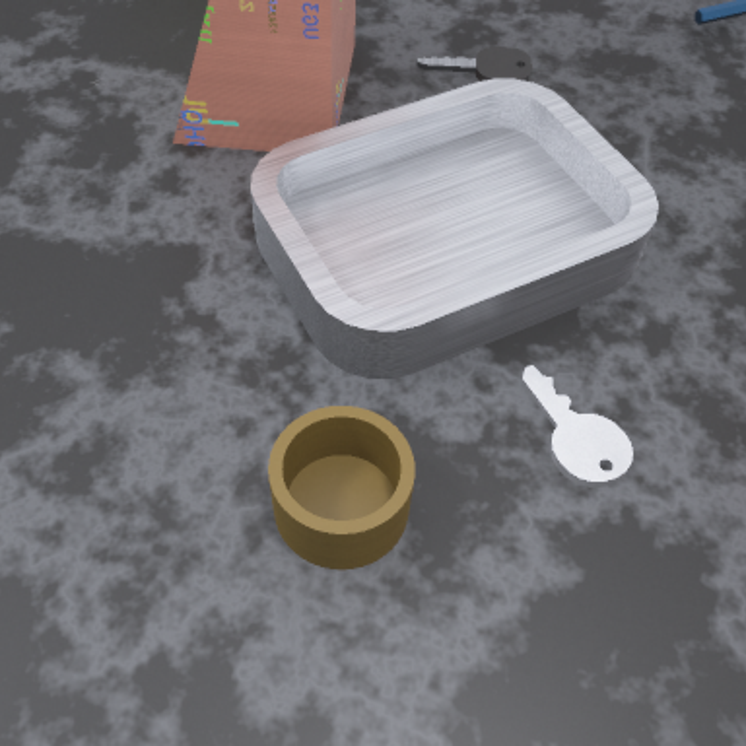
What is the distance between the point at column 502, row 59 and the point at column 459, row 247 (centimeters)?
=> 12
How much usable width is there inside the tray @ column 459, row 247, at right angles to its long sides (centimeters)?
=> 8
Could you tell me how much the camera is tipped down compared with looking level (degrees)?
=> 54
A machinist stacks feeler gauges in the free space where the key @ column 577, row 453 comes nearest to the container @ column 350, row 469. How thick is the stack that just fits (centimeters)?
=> 5
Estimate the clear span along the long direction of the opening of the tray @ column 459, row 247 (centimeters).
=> 11
